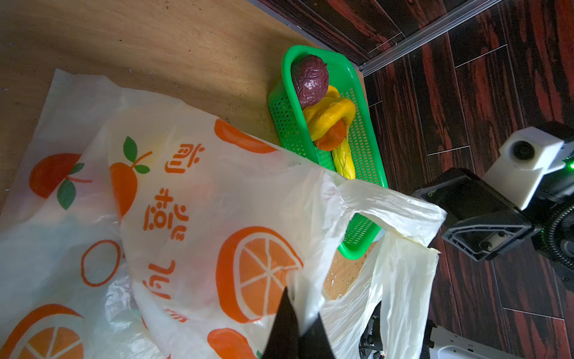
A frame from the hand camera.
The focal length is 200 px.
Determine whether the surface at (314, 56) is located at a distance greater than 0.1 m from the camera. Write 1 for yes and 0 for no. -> 1
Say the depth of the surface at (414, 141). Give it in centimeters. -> Approximately 69.3 cm
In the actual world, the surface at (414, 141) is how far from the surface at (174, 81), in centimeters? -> Approximately 70.8 cm
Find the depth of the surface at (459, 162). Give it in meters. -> Approximately 0.612 m
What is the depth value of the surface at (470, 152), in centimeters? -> Approximately 59.2 cm
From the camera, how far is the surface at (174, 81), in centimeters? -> Approximately 28.5 cm
